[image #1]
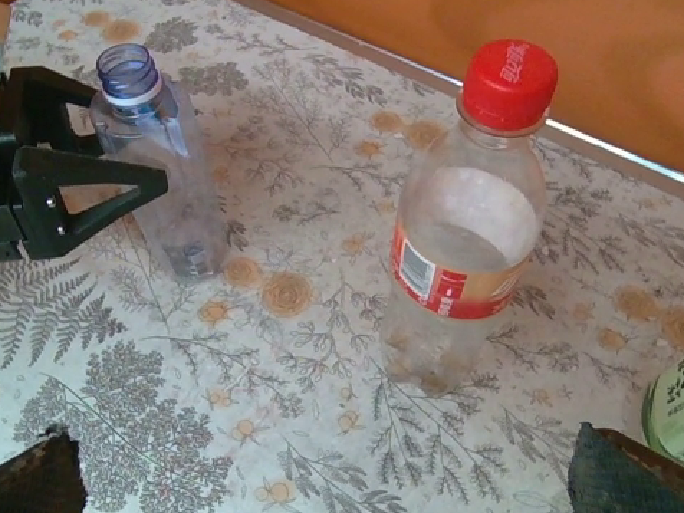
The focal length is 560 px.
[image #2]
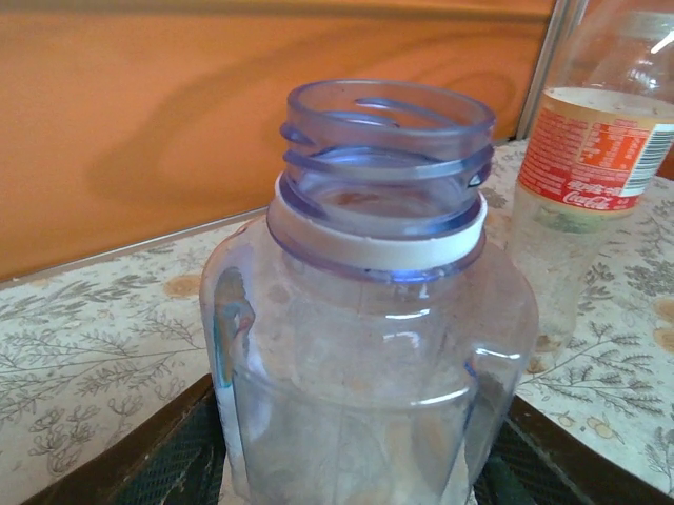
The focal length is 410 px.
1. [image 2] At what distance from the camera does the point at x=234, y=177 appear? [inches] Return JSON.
{"answer_in": 16.8}
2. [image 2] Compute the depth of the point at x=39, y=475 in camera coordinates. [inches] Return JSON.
{"answer_in": 7.4}
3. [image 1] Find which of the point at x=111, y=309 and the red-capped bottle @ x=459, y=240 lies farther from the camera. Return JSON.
{"answer": "point at x=111, y=309"}
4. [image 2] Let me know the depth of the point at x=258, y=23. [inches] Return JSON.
{"answer_in": 14.7}
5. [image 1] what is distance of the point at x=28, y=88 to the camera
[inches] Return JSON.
{"answer_in": 12.6}
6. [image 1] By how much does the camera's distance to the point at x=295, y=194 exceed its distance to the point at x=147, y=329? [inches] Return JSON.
{"answer_in": 2.9}
